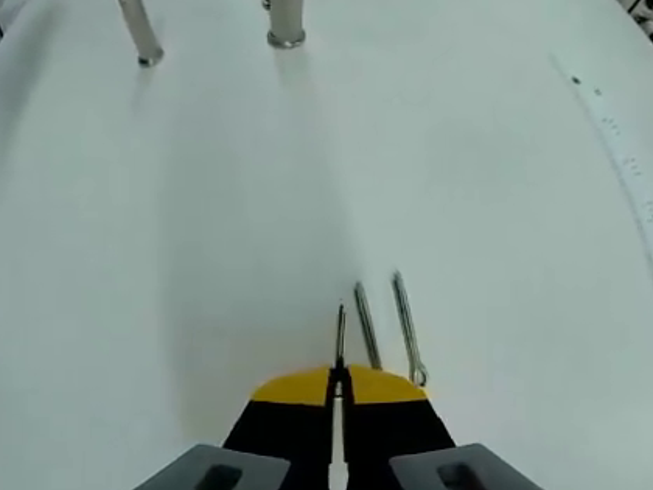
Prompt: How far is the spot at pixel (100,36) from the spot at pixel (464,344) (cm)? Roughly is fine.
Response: about 33 cm

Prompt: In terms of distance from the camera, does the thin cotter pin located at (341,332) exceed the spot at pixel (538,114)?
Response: no

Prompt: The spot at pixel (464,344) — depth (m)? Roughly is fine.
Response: about 0.14 m

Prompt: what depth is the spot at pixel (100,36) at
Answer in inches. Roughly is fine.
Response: about 7 in

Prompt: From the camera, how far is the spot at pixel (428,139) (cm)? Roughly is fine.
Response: about 17 cm

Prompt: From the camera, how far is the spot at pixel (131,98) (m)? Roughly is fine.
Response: about 0.16 m

